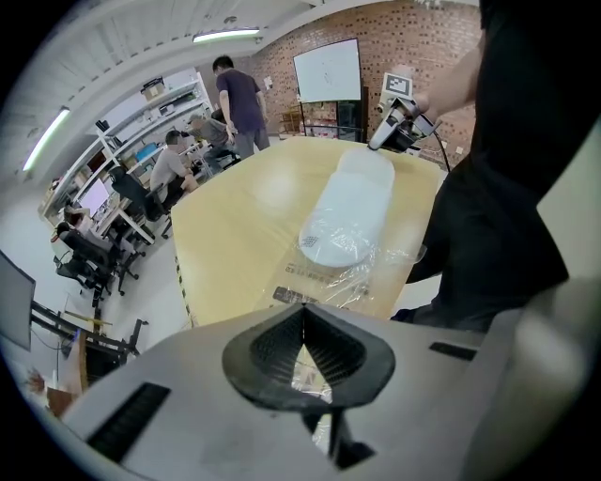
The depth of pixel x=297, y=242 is 20.7 cm.
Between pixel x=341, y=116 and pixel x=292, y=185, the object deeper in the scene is pixel x=341, y=116.
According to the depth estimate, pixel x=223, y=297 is 16.9 cm from the camera.
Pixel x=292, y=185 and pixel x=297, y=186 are 1.3 cm apart.
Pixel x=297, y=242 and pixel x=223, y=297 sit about 12.9 cm from each other.
